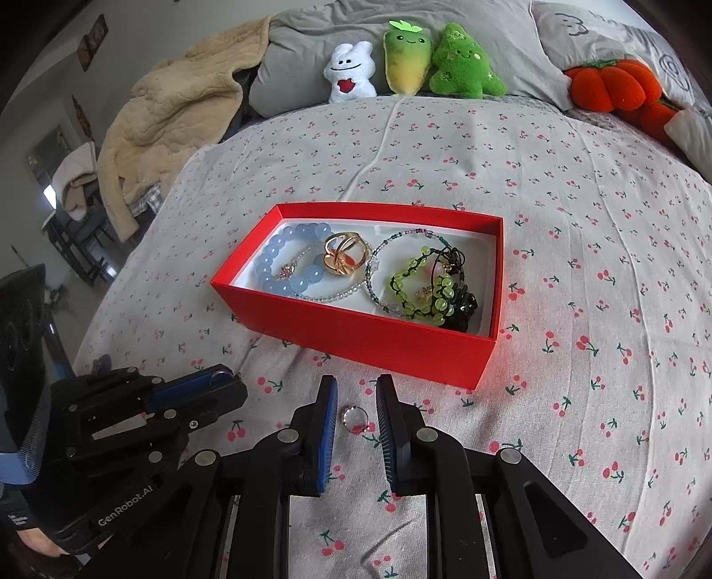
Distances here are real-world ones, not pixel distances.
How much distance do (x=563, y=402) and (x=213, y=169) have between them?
2.221ft

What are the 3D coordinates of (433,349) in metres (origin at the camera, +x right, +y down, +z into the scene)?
(0.036, 0.017, 0.125)

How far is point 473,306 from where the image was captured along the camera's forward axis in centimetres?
12.6

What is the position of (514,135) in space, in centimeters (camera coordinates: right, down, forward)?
(20.7, -23.7, 26.3)

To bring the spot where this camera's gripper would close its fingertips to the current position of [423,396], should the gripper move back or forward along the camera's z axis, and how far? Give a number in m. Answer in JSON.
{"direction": "forward", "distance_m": 0.021}

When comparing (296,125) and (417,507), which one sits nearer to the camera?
(417,507)

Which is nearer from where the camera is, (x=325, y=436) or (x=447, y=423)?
(x=325, y=436)

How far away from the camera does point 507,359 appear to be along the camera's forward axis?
0.148m

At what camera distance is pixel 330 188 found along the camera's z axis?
293 mm

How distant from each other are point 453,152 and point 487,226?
0.191 metres

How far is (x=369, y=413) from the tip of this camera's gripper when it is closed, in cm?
3.2

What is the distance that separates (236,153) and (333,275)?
474 mm

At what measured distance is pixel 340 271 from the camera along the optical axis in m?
0.167

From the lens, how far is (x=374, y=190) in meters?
0.268

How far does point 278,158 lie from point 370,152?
0.525 feet

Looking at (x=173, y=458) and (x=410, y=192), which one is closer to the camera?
(x=173, y=458)

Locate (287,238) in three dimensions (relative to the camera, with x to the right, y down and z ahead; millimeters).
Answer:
(-56, -60, 207)

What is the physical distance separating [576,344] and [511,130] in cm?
30.3

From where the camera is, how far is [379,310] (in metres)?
0.153

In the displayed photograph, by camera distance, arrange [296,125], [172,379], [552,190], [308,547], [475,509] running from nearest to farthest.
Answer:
[475,509]
[308,547]
[172,379]
[552,190]
[296,125]

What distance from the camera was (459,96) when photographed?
41.2 cm

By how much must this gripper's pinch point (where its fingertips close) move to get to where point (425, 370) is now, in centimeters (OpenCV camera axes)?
(3.6, -0.5, 1.7)

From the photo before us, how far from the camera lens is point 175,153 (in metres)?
0.635

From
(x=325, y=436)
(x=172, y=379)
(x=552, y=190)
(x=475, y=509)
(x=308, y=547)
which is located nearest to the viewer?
(x=475, y=509)

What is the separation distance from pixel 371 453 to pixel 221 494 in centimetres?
9.6

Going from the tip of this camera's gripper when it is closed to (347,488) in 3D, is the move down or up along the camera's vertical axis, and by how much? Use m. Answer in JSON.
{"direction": "down", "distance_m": 0.060}

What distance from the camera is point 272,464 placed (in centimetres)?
6.6
